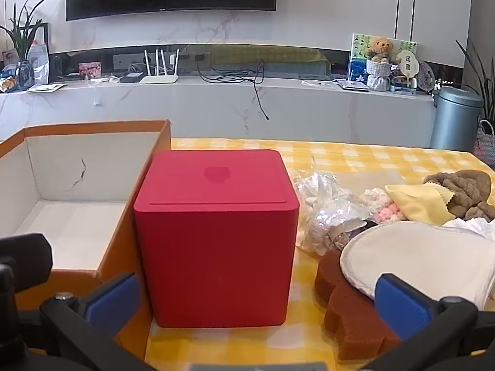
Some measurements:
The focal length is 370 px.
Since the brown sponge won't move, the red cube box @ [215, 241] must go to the right in the image to meet it.
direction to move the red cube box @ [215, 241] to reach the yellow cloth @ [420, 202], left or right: right
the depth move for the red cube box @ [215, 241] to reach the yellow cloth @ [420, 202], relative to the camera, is farther
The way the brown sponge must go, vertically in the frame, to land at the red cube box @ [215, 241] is up.
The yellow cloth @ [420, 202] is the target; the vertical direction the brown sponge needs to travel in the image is up.
